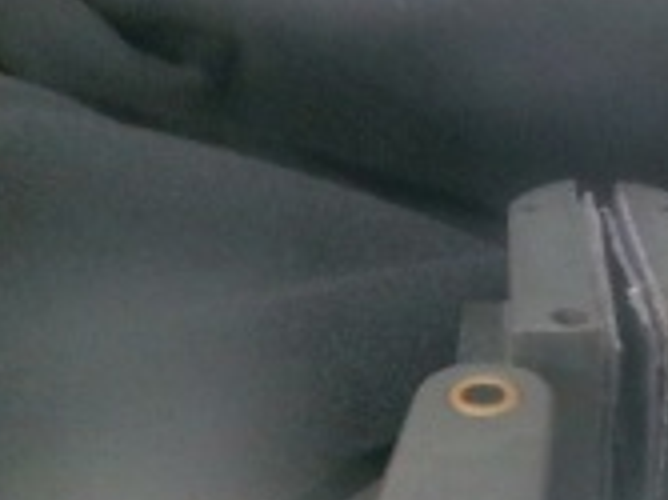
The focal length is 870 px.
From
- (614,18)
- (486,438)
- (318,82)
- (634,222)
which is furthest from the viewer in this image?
(318,82)

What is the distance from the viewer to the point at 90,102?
7.01 inches

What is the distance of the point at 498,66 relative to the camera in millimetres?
131

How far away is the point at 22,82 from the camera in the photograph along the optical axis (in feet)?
0.591

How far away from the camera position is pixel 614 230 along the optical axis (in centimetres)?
10.6

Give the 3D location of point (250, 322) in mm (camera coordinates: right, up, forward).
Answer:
(-11, -10, 127)

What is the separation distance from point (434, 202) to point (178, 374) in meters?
0.049

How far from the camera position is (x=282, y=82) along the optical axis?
0.156 meters

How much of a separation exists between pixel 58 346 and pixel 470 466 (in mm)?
88

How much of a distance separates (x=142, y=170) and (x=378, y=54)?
43 millimetres

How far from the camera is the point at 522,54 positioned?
0.131 metres

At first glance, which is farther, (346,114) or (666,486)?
(346,114)

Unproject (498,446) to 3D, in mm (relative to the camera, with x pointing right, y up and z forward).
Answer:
(12, -14, 64)

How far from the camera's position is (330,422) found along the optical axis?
11.6cm

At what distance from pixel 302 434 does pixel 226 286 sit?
0.101 ft

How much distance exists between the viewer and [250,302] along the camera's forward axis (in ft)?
0.435

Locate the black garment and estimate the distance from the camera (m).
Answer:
[274,126], 0.161 m

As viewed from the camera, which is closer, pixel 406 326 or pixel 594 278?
pixel 594 278
